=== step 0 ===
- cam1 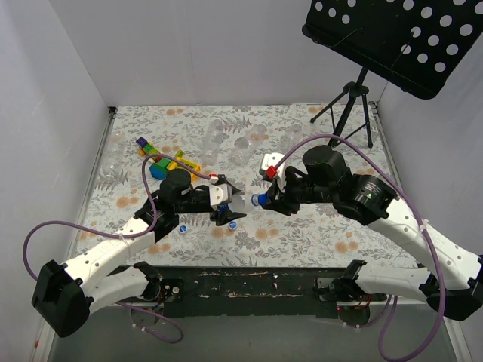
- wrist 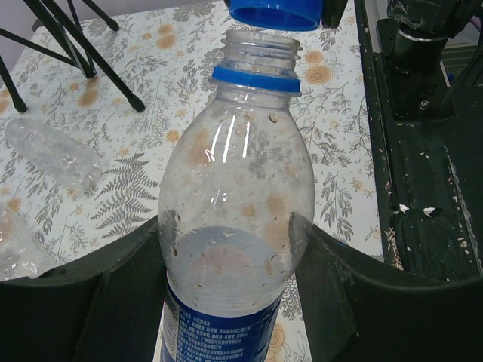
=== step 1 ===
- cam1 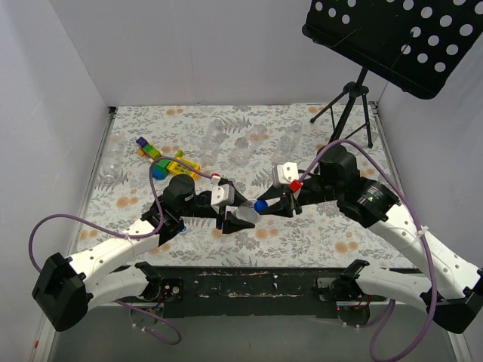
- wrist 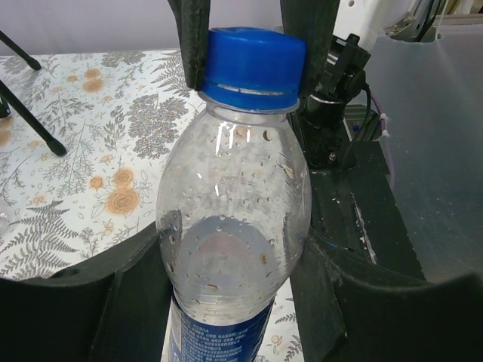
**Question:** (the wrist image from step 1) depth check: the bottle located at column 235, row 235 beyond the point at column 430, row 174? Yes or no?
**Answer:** no

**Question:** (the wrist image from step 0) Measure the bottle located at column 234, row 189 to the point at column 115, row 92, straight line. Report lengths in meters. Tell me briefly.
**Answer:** ~0.512m

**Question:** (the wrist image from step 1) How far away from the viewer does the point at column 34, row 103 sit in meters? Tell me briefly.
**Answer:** Close to 0.531m.

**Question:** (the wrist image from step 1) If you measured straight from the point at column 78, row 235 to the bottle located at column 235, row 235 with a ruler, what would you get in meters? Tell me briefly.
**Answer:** I get 0.356m.

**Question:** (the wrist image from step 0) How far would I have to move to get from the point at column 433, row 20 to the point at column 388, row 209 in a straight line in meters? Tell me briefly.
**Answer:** roughly 0.213m

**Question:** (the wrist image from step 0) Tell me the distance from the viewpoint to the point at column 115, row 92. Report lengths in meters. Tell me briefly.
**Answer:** I'd say 0.527m.

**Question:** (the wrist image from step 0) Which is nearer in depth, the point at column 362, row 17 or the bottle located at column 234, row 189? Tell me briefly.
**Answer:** Should be the bottle located at column 234, row 189.

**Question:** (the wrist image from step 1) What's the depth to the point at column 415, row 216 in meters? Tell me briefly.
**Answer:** I'd say 0.388m.

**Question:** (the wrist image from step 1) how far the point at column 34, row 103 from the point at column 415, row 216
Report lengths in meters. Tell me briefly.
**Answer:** Around 0.648m.

